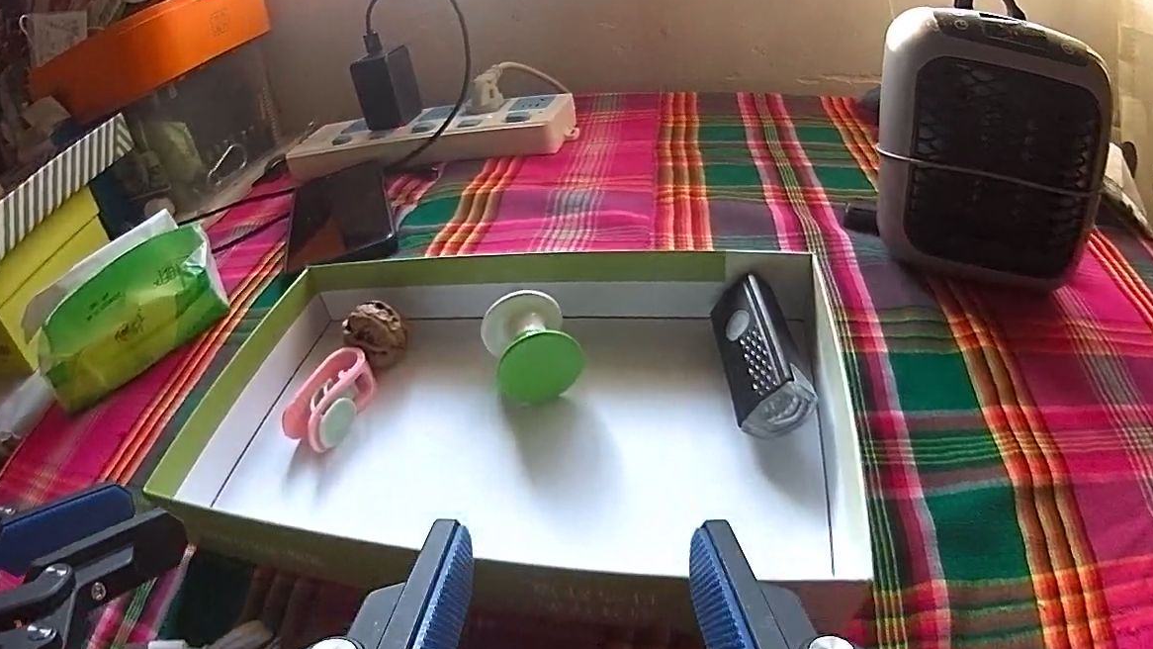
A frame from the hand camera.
To fit around the spool located at (538, 355), the fingers should spread 0.028 metres.
The vector from the box located at (581, 498) to the pink clip located at (340, 386) has a length of 0.111 metres.
In real life, the spool located at (538, 355) is about 0.045 metres long.
